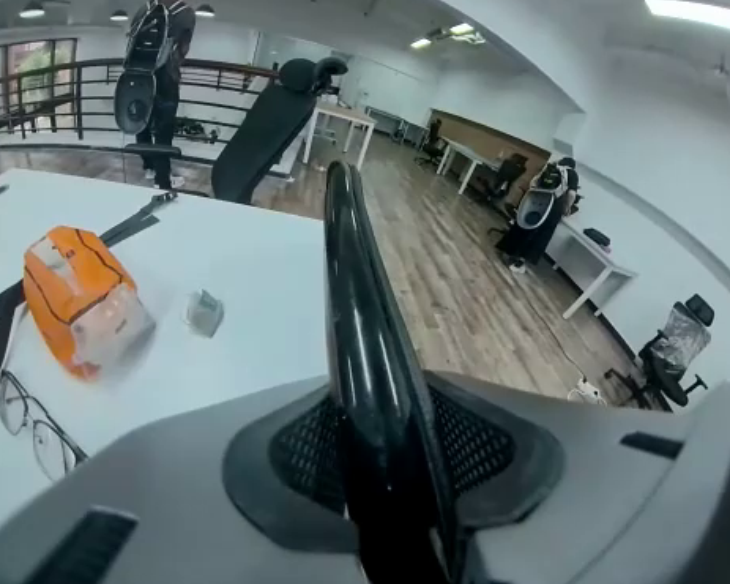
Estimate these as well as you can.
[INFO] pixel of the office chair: column 268, row 128
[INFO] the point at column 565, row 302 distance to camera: 2.21 m
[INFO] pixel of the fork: Not in the image
